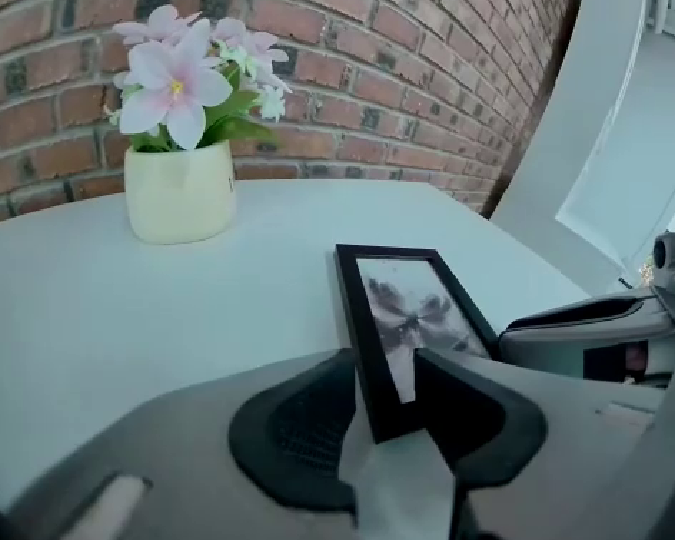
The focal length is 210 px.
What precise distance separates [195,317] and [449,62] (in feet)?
1.91

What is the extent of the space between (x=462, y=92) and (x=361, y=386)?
611 mm

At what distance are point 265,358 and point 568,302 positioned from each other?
375 millimetres

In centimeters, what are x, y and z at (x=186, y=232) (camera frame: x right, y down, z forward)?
(-13.0, -2.8, 17.0)

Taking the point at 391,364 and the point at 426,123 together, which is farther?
the point at 426,123

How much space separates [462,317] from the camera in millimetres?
154

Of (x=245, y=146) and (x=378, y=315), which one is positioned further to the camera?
(x=245, y=146)

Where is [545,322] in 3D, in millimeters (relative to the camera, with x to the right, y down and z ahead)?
(135, 40, 102)

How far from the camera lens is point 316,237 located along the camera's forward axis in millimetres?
218

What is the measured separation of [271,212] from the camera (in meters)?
0.24

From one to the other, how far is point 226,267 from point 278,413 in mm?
132

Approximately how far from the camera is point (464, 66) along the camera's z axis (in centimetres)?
30.5

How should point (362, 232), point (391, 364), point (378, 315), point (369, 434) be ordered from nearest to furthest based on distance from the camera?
1. point (369, 434)
2. point (391, 364)
3. point (378, 315)
4. point (362, 232)

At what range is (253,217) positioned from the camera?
8.87 inches

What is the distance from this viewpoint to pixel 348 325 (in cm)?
14.5

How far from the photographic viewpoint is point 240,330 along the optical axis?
0.13 meters

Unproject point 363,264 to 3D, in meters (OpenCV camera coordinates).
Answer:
(0.022, -0.005, 0.184)

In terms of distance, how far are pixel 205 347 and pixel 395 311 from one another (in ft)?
0.41

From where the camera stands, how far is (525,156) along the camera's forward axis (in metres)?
0.58

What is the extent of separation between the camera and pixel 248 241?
194 mm

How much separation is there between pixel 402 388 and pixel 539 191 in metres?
0.96

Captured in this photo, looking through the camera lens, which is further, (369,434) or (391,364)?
(391,364)

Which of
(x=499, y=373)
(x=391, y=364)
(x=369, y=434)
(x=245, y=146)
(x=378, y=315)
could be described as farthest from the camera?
(x=245, y=146)
